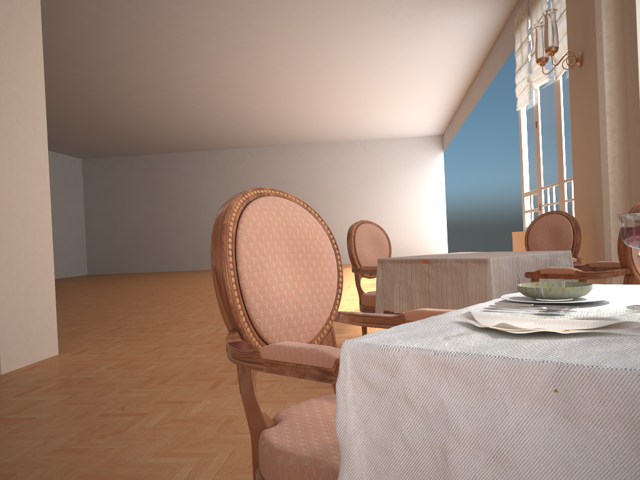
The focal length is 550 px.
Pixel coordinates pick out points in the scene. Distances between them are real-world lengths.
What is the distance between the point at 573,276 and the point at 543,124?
449cm

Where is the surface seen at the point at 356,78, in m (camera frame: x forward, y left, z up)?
(11.04, -0.73, 3.35)

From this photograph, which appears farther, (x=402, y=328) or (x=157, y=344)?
(x=157, y=344)

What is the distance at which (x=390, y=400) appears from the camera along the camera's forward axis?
0.62 meters

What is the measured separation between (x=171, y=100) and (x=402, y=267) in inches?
404

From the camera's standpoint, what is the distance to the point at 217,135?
1608 centimetres

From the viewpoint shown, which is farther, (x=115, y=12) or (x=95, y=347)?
(x=115, y=12)

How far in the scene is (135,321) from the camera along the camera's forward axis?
6148 mm

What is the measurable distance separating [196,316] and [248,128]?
9.87 m

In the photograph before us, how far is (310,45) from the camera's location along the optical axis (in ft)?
29.7

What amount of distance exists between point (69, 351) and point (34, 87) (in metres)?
2.08

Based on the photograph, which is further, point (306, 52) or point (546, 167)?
point (306, 52)

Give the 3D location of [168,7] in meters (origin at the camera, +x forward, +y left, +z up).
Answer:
(7.37, 2.02, 3.19)

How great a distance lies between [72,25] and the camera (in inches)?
308

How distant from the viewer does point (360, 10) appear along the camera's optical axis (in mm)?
7783

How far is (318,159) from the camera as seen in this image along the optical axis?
18.2 m

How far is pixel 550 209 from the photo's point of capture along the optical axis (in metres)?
6.31

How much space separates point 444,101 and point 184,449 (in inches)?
488

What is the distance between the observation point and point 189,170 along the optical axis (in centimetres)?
1868

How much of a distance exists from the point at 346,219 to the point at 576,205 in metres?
14.1

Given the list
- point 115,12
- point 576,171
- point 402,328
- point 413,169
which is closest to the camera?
point 402,328

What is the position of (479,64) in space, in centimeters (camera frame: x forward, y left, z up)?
(1052, -303, 345)

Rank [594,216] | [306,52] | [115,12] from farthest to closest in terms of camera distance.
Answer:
[306,52] → [115,12] → [594,216]
